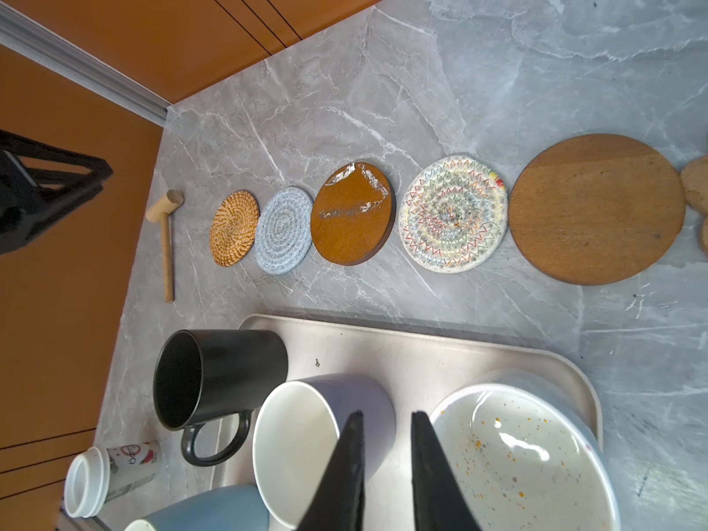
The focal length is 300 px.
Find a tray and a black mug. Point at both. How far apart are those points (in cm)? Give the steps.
Tray: pixel (421, 366), depth ≈ 26.6 cm
Black mug: pixel (218, 369), depth ≈ 27.1 cm
Difference across the image ≈ 18.4 cm
Depth difference = 27.1 - 26.6 = 0.5 cm
Distance = √(difference across the image² + depth difference²) = √(18.4² + 0.5²) = 18.4 cm
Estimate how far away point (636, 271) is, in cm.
20.0
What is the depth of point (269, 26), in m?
0.470
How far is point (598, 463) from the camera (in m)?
0.125
